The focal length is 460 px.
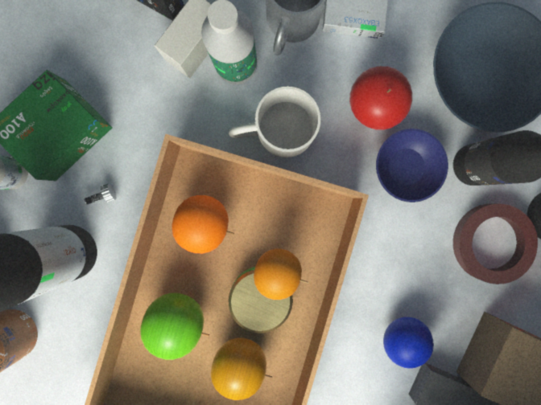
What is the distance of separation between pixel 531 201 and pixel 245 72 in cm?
44.2

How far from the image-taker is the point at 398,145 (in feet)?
2.081

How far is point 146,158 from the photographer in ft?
2.119

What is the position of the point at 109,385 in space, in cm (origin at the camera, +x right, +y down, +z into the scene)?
(-21.8, 24.9, 64.6)

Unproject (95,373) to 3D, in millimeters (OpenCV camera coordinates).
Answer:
(-210, 206, 575)

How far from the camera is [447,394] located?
0.613 metres

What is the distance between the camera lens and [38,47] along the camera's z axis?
64.5 cm

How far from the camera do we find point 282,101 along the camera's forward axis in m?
0.636

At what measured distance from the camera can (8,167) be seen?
1.975ft

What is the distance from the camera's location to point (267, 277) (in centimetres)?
55.0

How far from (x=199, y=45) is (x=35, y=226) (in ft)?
1.078

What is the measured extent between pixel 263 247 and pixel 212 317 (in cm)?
11.8

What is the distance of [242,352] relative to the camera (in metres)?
0.584

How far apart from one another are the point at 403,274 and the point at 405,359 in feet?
0.388

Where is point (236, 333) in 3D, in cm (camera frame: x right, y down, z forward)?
(-4.7, 18.2, 64.5)

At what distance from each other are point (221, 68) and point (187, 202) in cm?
17.0

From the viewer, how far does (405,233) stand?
2.116 feet
